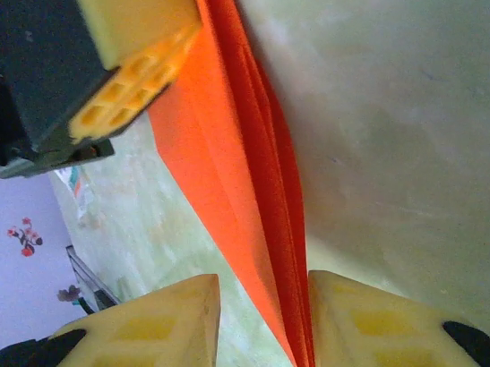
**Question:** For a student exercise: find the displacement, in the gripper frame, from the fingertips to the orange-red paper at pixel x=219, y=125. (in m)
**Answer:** 0.014 m left; 0.030 m up; 0.043 m forward

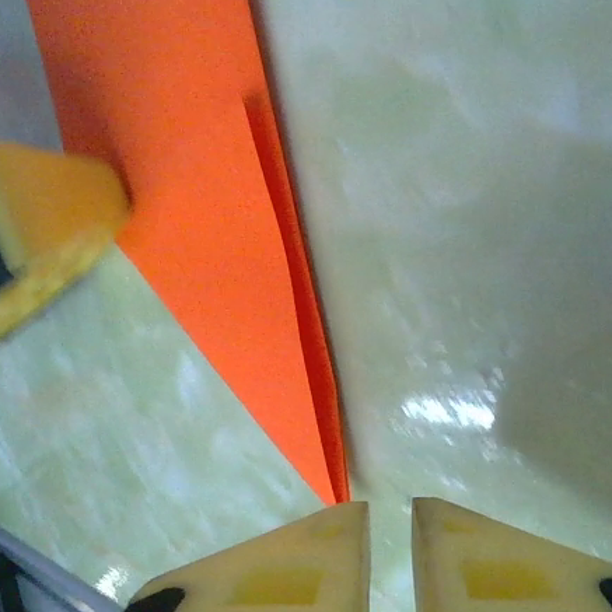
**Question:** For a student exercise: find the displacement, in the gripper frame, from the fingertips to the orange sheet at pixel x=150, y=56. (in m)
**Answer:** 0.062 m left; 0.074 m up; 0.086 m forward

